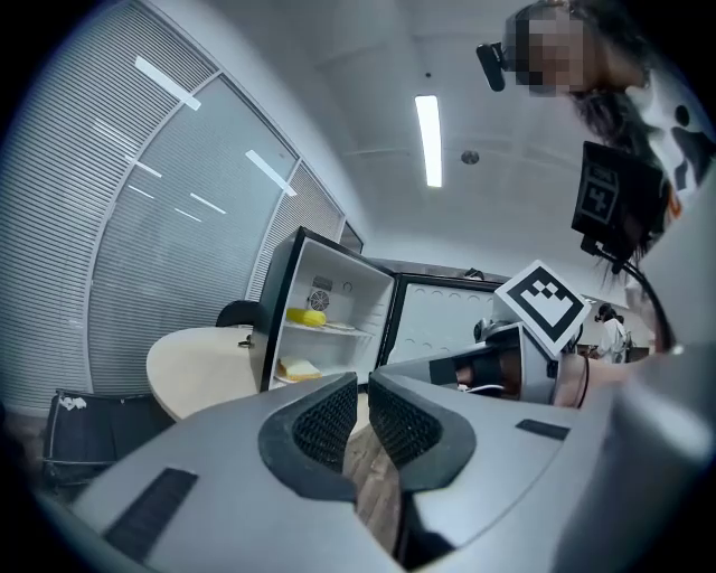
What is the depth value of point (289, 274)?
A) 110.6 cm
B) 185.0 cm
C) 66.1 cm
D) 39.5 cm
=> D) 39.5 cm
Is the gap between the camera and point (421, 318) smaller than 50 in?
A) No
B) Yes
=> B) Yes
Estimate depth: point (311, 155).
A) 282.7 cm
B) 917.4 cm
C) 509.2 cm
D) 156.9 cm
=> D) 156.9 cm
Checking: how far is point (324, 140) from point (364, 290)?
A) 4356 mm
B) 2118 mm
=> B) 2118 mm
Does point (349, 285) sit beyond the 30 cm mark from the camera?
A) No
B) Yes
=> B) Yes
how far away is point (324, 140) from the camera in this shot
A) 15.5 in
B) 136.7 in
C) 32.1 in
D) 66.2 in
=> D) 66.2 in
